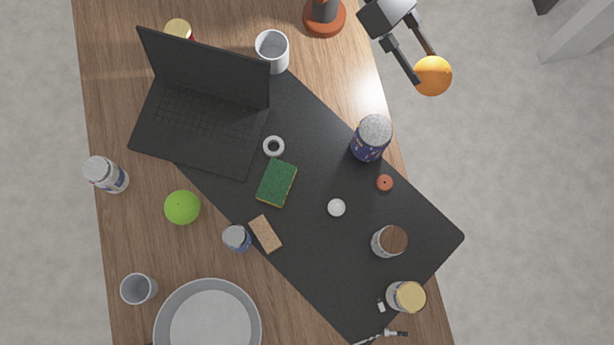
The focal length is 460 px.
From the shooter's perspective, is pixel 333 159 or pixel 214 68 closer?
pixel 214 68

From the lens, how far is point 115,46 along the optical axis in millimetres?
1231

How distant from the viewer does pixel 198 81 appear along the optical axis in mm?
1164

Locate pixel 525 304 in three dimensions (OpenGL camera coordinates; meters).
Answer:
(0.937, -0.567, -1.979)

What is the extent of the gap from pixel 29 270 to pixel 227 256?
4.246ft

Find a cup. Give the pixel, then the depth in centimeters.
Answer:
(138,288), 107.6 centimeters

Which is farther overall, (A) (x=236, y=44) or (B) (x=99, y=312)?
(B) (x=99, y=312)

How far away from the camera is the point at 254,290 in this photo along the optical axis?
1.094 metres

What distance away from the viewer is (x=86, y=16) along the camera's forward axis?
1.249m

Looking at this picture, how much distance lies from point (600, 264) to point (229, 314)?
5.757 ft

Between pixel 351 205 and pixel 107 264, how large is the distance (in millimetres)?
600

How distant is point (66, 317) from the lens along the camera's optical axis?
190.0 cm

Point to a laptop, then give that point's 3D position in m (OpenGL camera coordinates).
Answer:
[202,105], at (-0.268, 0.171, -1.185)

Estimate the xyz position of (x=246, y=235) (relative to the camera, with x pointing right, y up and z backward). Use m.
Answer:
(-0.130, -0.135, -0.993)

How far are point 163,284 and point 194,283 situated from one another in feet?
0.299

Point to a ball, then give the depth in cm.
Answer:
(336, 207), 110.4 cm

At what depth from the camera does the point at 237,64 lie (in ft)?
3.430

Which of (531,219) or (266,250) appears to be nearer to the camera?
(266,250)

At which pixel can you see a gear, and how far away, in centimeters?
[386,181], 115.7 centimeters

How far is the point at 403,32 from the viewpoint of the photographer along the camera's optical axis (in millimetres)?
2270

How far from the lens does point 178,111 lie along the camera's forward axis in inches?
46.39
